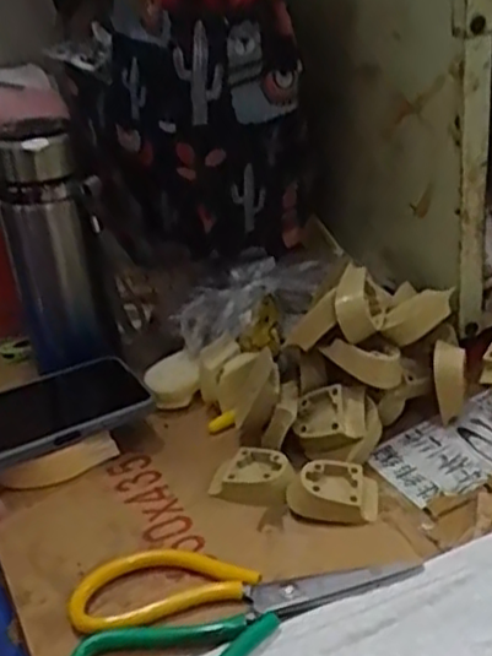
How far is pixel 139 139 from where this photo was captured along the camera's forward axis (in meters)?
0.617

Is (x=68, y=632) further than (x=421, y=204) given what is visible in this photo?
No

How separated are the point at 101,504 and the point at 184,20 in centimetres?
31.4

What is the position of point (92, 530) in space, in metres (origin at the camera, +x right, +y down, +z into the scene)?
(-0.098, 0.130, 0.530)

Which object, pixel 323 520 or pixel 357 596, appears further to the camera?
pixel 323 520

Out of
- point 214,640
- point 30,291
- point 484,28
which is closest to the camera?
point 214,640

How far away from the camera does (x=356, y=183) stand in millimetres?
682

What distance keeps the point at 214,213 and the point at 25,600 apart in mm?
321

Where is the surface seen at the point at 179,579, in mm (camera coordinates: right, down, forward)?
(-39, 146, 478)

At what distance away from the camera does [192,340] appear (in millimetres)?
643

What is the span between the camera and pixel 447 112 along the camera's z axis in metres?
0.536

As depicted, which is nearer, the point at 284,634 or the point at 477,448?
the point at 284,634

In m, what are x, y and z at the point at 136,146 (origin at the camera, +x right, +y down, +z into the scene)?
(-0.079, -0.131, 0.622)

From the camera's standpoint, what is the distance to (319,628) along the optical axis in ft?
1.439

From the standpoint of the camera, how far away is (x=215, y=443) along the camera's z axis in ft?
1.969

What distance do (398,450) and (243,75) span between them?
0.273 metres

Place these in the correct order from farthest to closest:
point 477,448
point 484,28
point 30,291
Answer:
point 30,291 → point 477,448 → point 484,28

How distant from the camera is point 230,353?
2.017ft

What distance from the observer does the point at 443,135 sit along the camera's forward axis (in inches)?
21.41

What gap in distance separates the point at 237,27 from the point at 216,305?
201 mm

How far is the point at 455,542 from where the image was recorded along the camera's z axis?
480 millimetres

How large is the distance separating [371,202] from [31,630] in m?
0.411

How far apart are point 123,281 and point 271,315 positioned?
0.125 meters
